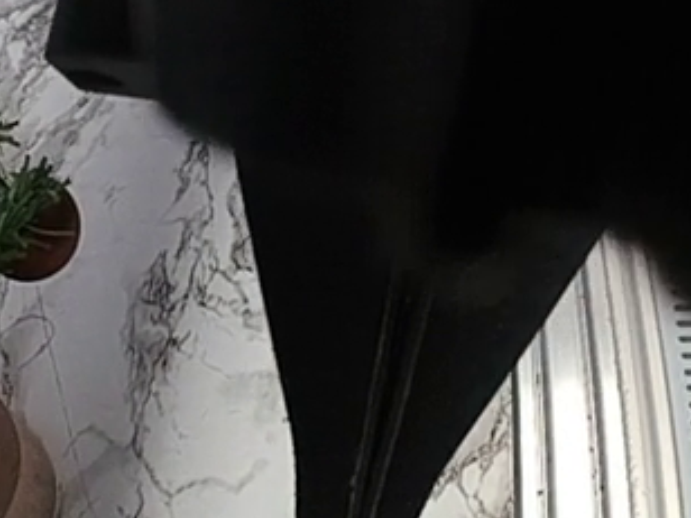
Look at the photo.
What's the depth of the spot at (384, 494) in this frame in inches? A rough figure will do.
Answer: 4 inches
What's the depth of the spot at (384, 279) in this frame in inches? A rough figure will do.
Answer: 3 inches
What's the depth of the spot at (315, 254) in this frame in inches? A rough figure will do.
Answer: 3 inches
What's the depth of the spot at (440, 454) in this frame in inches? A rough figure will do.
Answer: 4 inches
